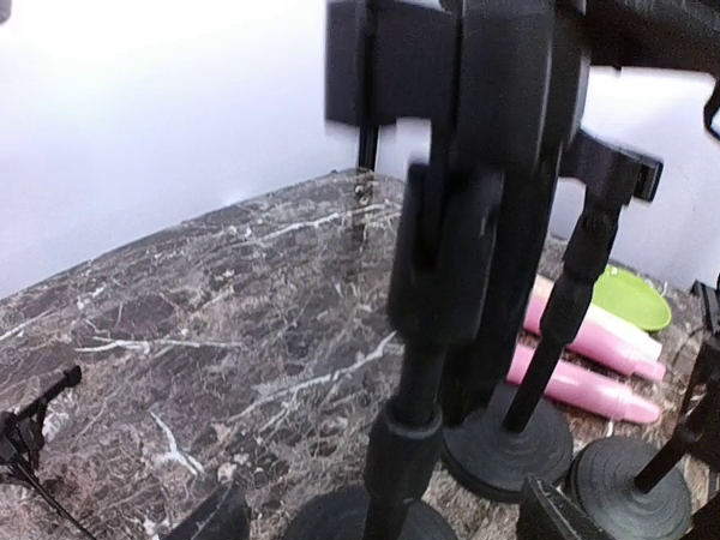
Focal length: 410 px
- Teleop check — nudging the hand 20 centimeters forward, would it still be short of the small stand near column 521, row 438?
= No
- Looking at the gripper, is the small stand near column 521, row 438 off to its left or its right?
= right
